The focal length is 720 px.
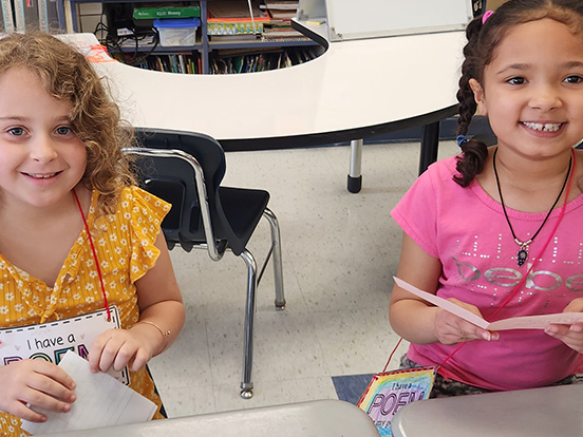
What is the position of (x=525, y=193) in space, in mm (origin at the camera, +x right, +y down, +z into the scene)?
(359, -38, 1103)

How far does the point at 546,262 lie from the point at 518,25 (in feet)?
1.16

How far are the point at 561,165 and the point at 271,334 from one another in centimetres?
123

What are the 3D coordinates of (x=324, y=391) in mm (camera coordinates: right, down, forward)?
(89, 460, 1919)

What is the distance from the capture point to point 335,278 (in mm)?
2449

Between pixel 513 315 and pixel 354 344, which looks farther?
pixel 354 344

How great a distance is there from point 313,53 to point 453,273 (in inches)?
107

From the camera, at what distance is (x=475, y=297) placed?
3.71ft

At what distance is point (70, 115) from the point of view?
0.96 meters

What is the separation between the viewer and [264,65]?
3.61 m

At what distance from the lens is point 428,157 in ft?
7.96

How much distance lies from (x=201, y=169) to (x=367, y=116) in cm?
51

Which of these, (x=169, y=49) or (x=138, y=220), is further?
(x=169, y=49)

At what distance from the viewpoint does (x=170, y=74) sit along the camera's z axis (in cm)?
209

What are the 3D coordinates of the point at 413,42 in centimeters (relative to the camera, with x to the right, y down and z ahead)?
(41, -60, 243)

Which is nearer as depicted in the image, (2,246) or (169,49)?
(2,246)

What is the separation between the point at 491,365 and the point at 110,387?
0.60 meters

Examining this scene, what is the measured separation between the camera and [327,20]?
2.41 metres

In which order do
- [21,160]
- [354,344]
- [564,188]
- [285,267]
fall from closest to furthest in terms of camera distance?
[21,160]
[564,188]
[354,344]
[285,267]

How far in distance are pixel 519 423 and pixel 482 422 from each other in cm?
4

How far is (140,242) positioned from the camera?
1.07 metres

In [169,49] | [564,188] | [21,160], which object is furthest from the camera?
[169,49]

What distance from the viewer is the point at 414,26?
2.50 metres
